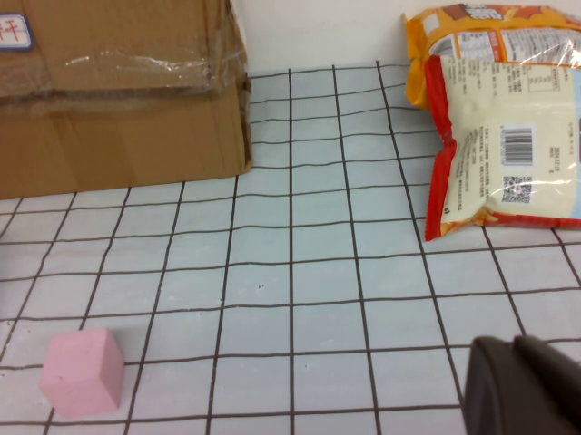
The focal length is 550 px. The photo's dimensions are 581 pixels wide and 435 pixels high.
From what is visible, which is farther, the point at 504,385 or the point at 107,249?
the point at 107,249

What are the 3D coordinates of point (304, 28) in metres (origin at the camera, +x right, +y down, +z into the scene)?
(0.017, -0.215, 0.590)

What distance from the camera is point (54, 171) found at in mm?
475

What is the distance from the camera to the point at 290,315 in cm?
37.9

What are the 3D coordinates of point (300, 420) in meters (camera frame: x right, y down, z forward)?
(0.007, 0.112, 0.325)

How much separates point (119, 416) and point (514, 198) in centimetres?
29.8

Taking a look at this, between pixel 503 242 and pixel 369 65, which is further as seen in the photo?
pixel 369 65

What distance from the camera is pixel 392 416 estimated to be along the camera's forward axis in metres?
0.323

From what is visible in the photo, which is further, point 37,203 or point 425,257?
point 37,203

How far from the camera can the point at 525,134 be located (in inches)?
15.48

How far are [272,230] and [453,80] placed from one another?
7.36 inches

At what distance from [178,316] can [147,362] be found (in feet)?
0.126

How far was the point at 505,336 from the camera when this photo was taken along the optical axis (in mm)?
358

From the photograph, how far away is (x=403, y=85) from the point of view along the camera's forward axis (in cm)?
58.0

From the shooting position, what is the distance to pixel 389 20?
0.585 meters

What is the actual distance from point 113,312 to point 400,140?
29.6cm

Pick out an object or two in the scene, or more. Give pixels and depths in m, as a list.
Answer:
- red-and-white snack bag (508, 154): 0.393 m

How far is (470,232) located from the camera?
425mm
